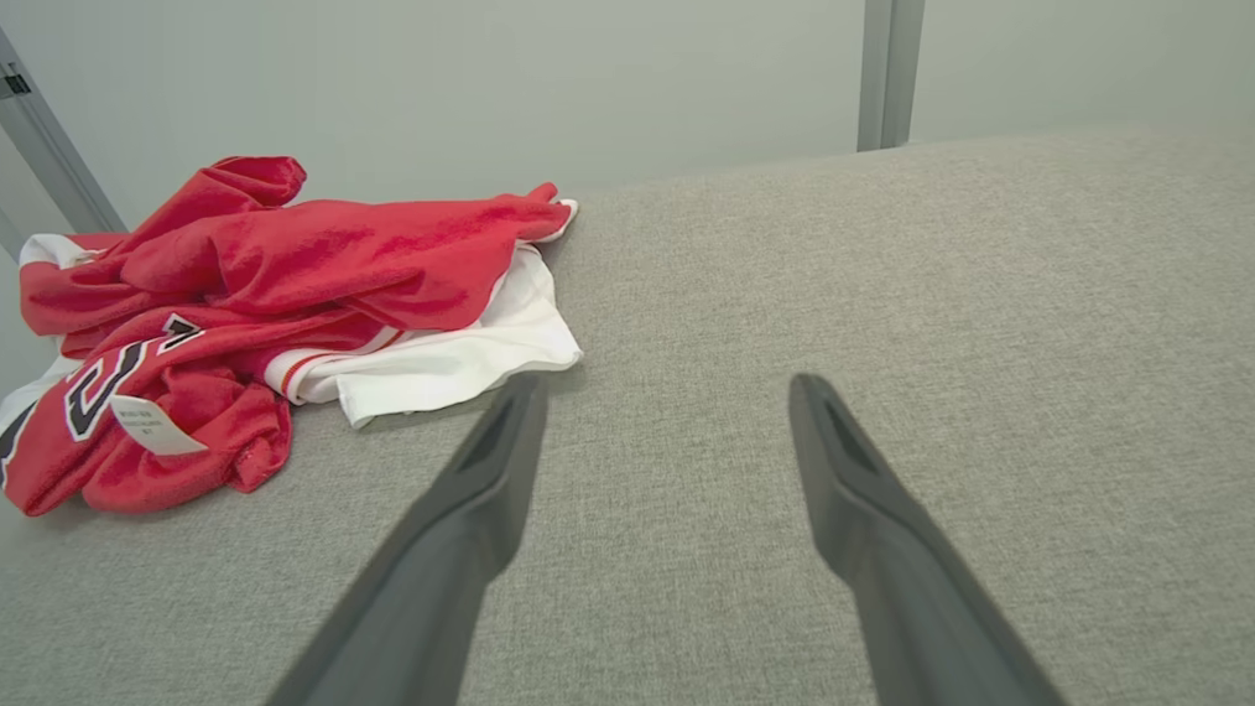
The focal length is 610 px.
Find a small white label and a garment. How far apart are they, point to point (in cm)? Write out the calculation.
Small white label: pixel (162, 439), depth ≈ 22.2 cm
Garment: pixel (245, 281), depth ≈ 26.2 cm
Offset in the image plane ≈ 6.4 cm
Depth offset = 26.2 − 22.2 = 4.0 cm
Total distance = √(offset in the image plane² + depth offset²) = √(6.4² + 4.0²) = 7.5 cm
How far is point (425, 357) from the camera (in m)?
0.259
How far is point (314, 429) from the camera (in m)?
0.260
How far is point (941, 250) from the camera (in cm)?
29.5
